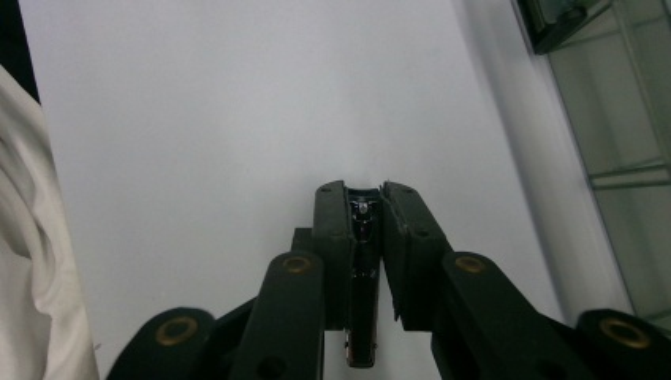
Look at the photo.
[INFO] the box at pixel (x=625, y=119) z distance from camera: 11.2 centimeters.
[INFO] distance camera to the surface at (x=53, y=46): 12.3 centimeters.
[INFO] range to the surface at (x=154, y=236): 11.7 centimeters.
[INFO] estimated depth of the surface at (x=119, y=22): 12.3 centimeters.
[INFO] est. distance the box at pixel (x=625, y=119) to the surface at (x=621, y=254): 4.4 centimeters.
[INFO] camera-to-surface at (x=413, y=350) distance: 11.2 centimeters.
